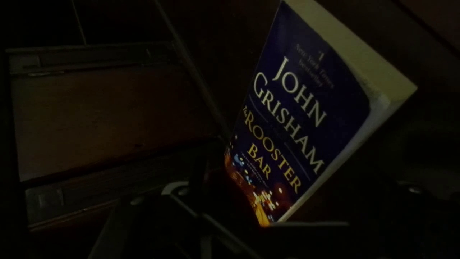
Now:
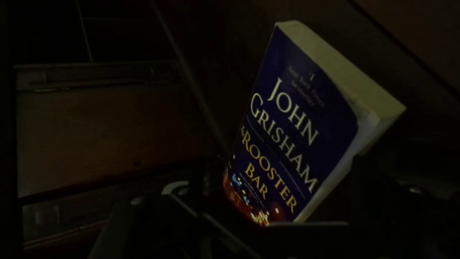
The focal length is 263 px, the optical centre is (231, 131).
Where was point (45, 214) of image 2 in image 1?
[49, 197]
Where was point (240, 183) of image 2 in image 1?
[242, 163]
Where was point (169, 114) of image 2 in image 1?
[167, 95]
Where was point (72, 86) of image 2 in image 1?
[67, 69]
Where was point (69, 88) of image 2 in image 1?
[64, 71]
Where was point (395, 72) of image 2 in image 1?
[400, 39]
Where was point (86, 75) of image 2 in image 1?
[80, 58]
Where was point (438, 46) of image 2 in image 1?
[447, 7]
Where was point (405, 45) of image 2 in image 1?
[411, 9]
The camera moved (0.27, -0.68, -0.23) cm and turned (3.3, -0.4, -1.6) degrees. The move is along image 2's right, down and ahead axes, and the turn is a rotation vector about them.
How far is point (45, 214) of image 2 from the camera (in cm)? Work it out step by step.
In image 1: (49, 197)
Lens distortion: small
Corrected for the turn = (49, 197) rotated by (-3.3, 0.4, 1.6) degrees = (47, 208)
Parallax in y = 208 - 214 = -6 px, too small to triangulate
Depth ≈ 25.8 cm
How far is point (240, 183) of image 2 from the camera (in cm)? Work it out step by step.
In image 1: (242, 163)
Lens distortion: small
Corrected for the turn = (242, 163) rotated by (-3.3, 0.4, 1.6) degrees = (243, 179)
Parallax in y = 179 - 183 = -4 px, too small to triangulate
Depth ≈ 27.0 cm
